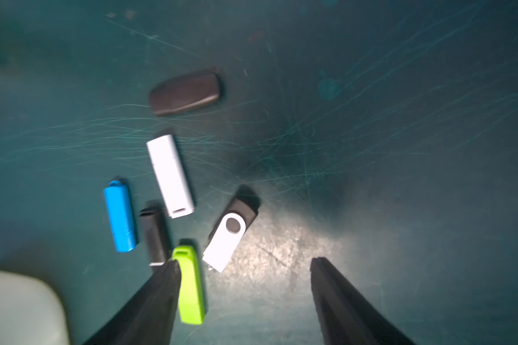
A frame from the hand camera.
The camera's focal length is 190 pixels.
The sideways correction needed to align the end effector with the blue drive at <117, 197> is 0.102 m to the left.
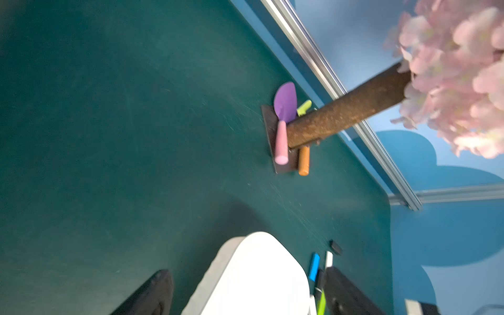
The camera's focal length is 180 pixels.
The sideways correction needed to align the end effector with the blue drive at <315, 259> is 0.145 m to the right.
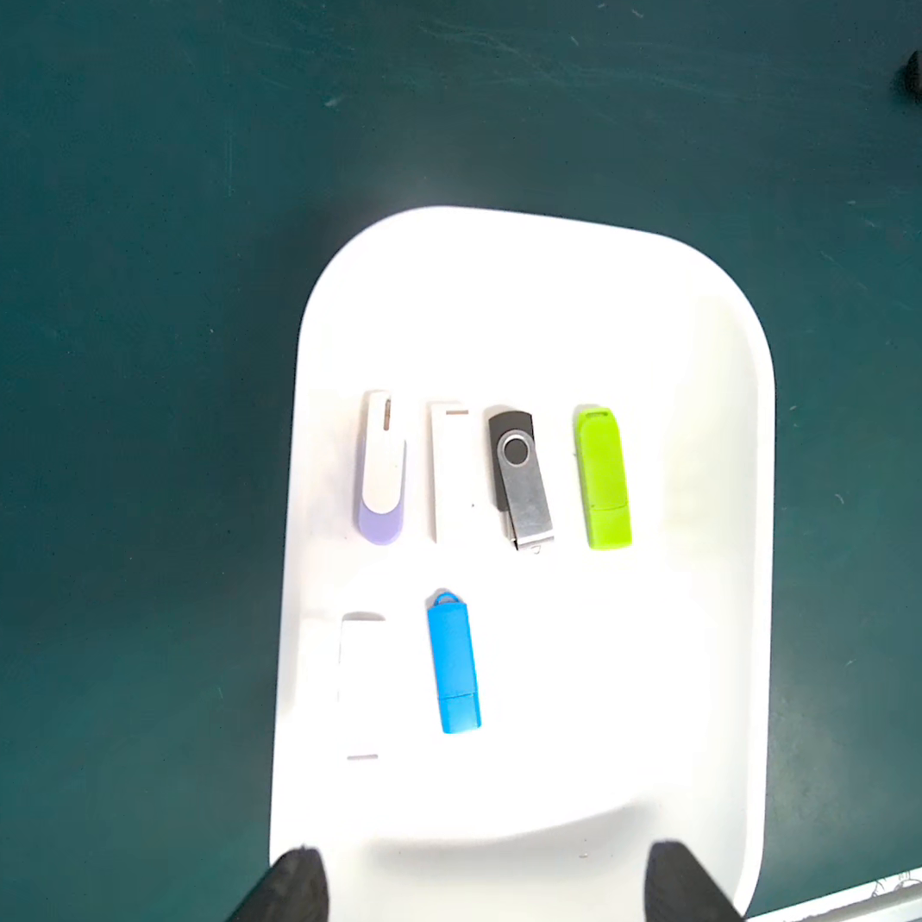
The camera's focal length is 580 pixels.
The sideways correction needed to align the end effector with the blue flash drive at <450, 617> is 0.017 m to the left.
